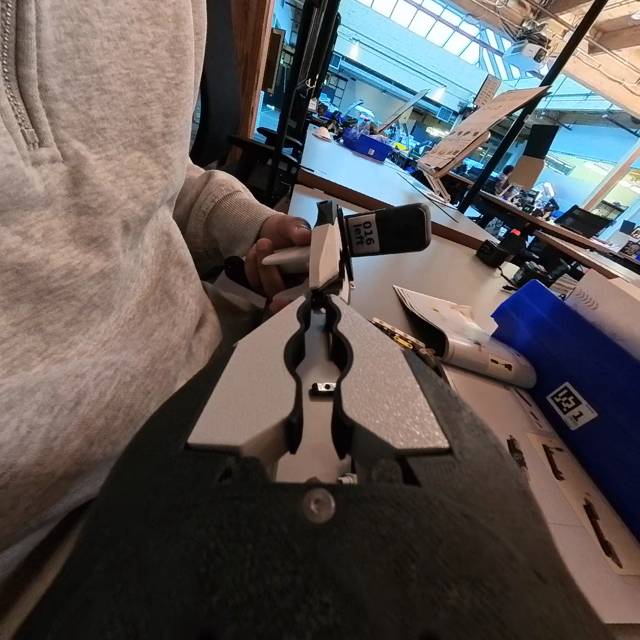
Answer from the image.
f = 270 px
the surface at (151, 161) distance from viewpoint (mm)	169
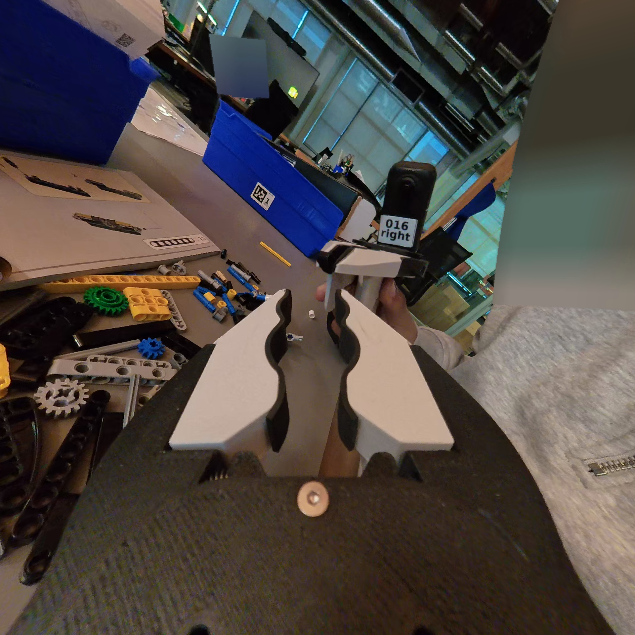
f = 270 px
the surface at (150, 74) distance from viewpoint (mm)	238
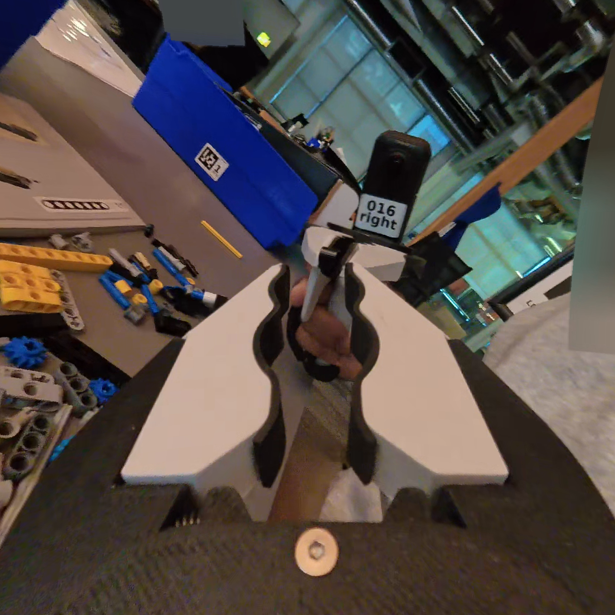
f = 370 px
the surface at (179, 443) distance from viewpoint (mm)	70
